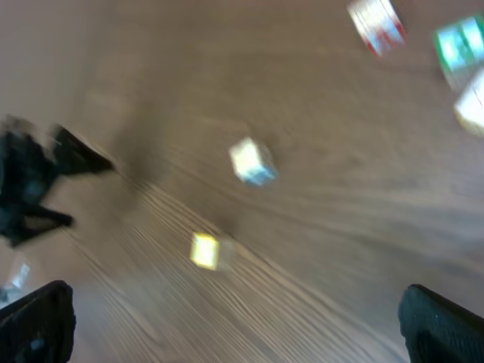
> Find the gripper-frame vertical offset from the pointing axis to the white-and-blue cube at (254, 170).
The TCP, moving up or down in the gripper's own frame to center on the white-and-blue cube at (254, 170), needs to go 54 mm down.
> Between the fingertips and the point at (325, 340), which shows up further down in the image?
In the image, the point at (325, 340) appears further down.
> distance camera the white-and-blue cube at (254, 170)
The white-and-blue cube at (254, 170) is at a depth of 321 mm.
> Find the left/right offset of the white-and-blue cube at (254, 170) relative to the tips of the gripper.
I need to move sideways to line up with the white-and-blue cube at (254, 170), and the move is 9 mm right.
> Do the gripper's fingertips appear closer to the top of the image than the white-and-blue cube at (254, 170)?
No.
